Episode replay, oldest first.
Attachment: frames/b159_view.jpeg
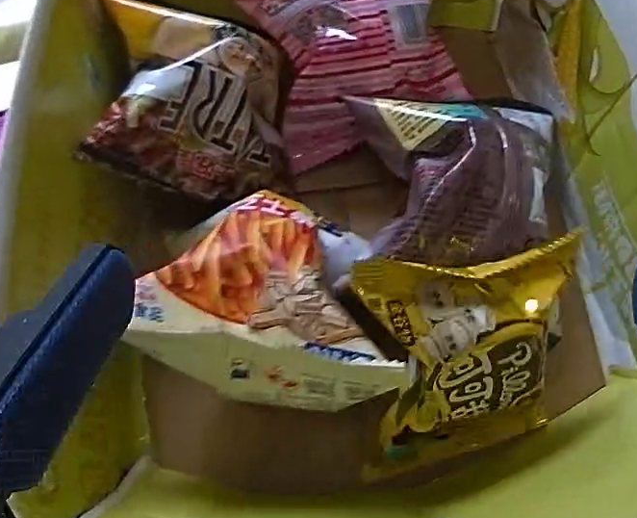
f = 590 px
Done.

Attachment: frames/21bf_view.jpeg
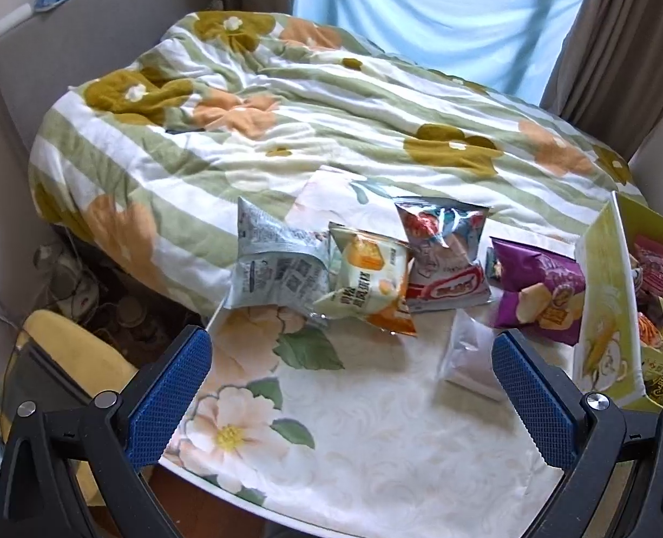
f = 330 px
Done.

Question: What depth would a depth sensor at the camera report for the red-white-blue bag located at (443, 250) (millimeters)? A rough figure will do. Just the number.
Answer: 325

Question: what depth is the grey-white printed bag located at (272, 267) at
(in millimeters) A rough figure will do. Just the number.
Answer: 311

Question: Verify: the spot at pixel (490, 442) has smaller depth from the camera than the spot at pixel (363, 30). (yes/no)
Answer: yes

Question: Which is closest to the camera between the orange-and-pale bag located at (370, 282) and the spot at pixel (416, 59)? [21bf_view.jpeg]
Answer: orange-and-pale bag located at (370, 282)

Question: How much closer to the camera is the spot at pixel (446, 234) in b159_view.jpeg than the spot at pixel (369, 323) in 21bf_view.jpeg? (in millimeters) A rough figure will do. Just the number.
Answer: 92

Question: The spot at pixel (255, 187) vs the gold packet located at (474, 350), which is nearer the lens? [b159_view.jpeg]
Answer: gold packet located at (474, 350)

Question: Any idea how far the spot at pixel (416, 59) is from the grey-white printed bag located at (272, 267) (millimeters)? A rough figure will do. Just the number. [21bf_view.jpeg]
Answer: 1381

